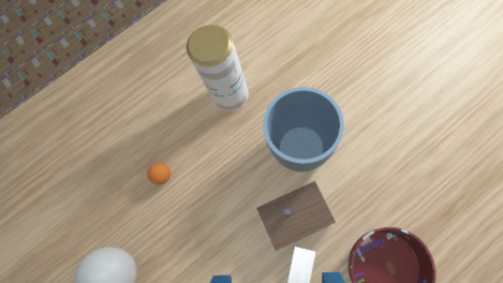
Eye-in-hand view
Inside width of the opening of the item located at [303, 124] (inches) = 3.3
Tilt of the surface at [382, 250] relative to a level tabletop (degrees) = 0
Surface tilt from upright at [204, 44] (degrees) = 90
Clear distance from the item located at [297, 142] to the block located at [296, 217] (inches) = 0.6
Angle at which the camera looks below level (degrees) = 71
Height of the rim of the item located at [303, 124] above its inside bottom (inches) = 3.7
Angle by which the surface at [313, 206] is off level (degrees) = 0
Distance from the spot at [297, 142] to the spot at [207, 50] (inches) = 7.0
